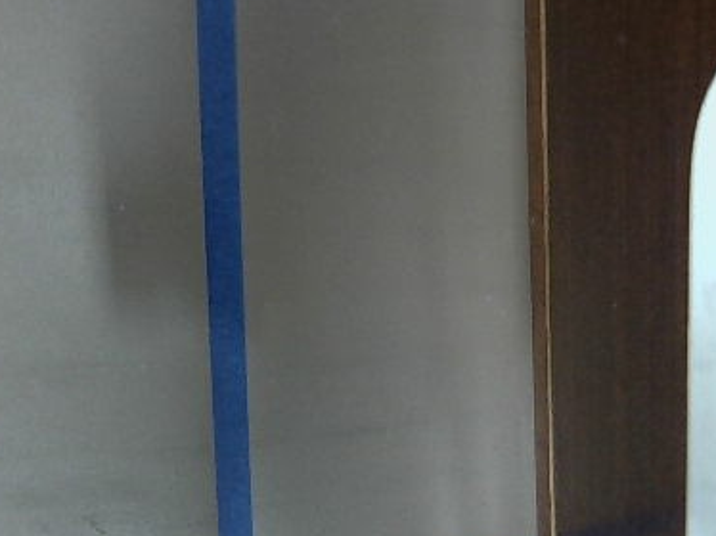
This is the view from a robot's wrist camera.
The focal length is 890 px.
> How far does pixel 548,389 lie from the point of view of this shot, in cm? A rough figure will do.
27 cm.
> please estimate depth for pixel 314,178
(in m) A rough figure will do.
0.25 m.
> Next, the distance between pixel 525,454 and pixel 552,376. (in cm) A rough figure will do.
3 cm.
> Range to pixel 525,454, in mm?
287 mm.
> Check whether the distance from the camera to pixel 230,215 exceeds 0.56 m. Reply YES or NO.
NO.
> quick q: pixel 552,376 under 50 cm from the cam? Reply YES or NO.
YES.
